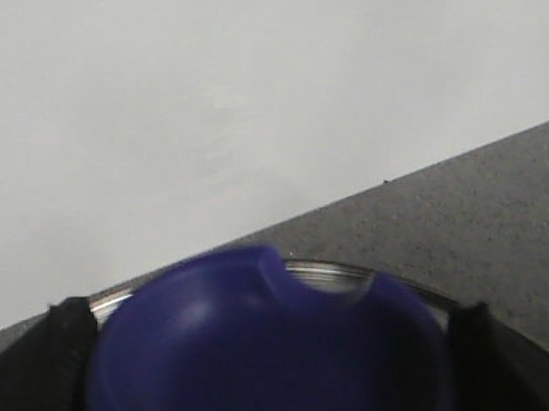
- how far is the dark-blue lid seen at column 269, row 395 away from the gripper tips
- 0.8 centimetres
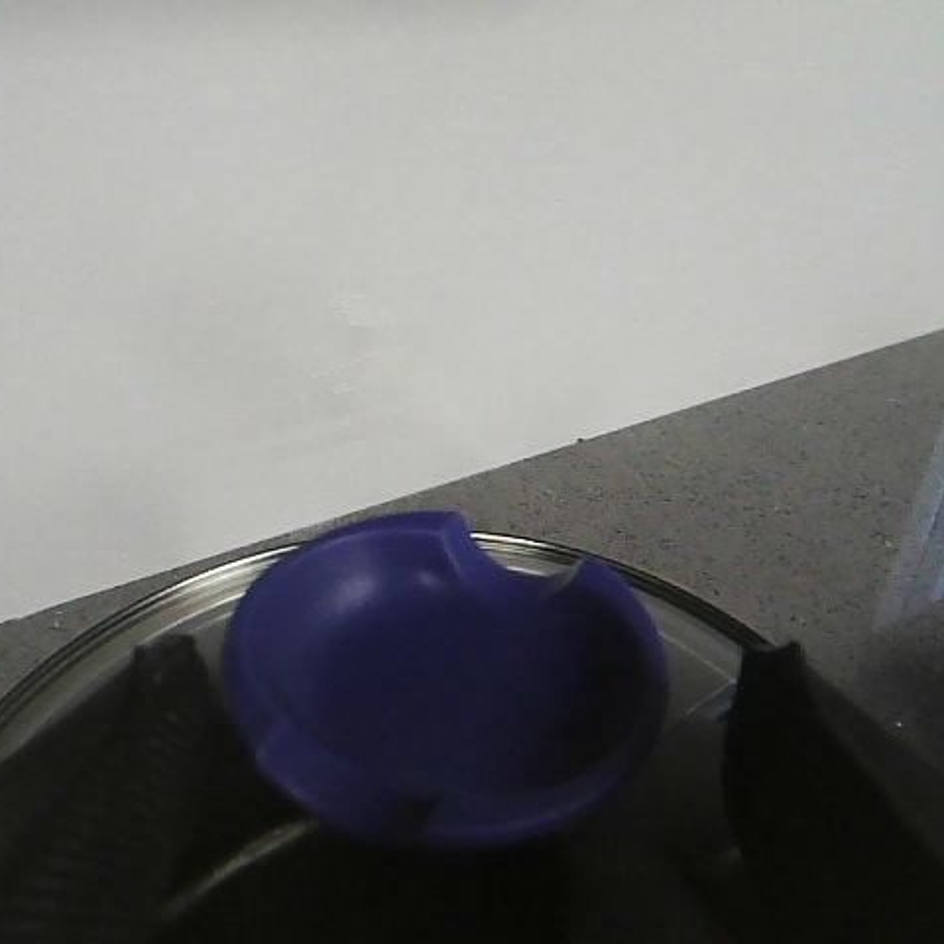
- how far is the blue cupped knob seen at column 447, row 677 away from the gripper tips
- 2.3 centimetres
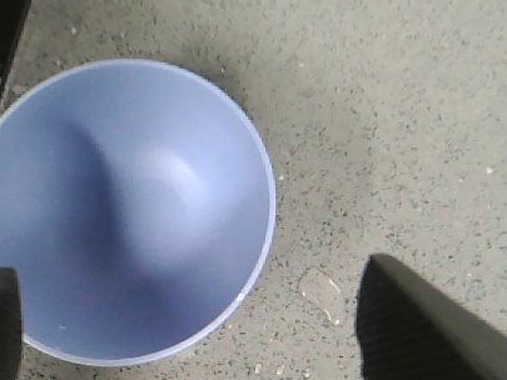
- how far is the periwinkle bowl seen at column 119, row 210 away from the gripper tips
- 24.0 centimetres
